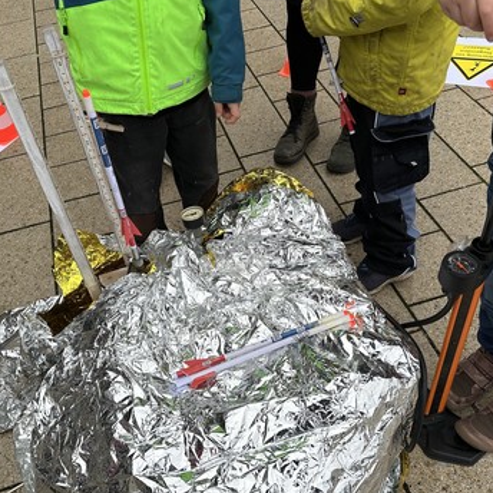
Width-wise, the black trousers at 152,146 comes in at 0.9 ft.
